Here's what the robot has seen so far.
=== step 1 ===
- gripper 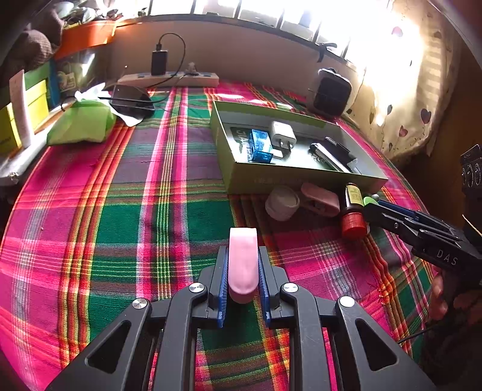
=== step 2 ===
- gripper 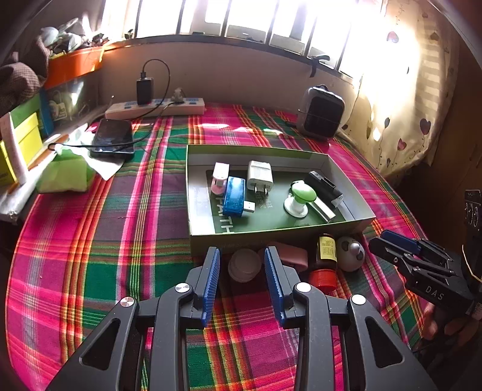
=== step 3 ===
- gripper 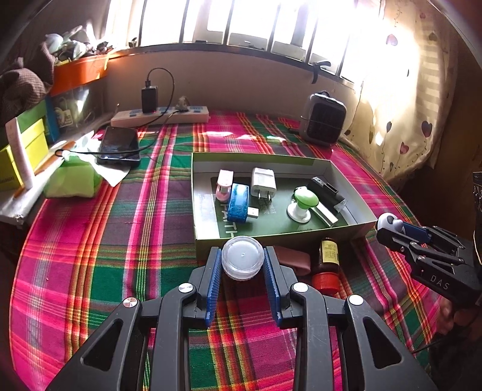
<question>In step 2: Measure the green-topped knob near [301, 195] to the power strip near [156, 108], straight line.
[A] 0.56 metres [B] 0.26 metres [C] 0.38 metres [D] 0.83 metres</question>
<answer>[C] 0.38 metres</answer>
